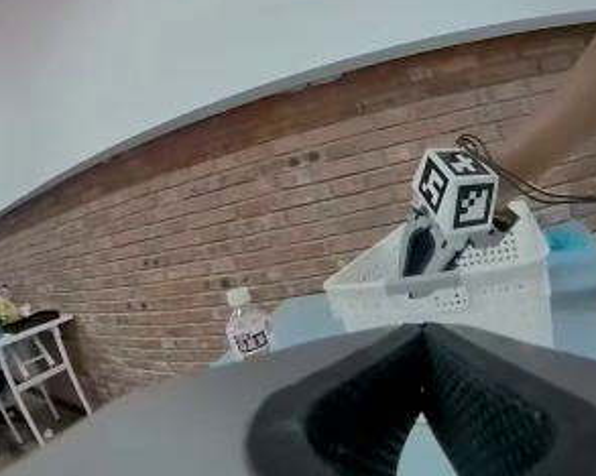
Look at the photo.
Question: What's the depth to the spot at (340, 188)?
(1) 361 millimetres (2) 956 millimetres (3) 221 millimetres (4) 587 millimetres
Answer: (2)

Question: What's the depth to the spot at (489, 281)?
(1) 442 millimetres (2) 245 millimetres (3) 75 millimetres (4) 136 millimetres
Answer: (2)

Question: What's the depth to the spot at (501, 90)?
(1) 1200 millimetres (2) 681 millimetres
Answer: (2)

Question: What's the depth to the spot at (460, 220)?
(1) 188 millimetres (2) 291 millimetres
Answer: (2)

Question: What's the depth to the spot at (552, 1)?
(1) 143 millimetres (2) 457 millimetres (3) 211 millimetres (4) 310 millimetres
Answer: (2)

Question: What's the depth to the spot at (145, 259)?
(1) 1394 millimetres (2) 896 millimetres
Answer: (1)

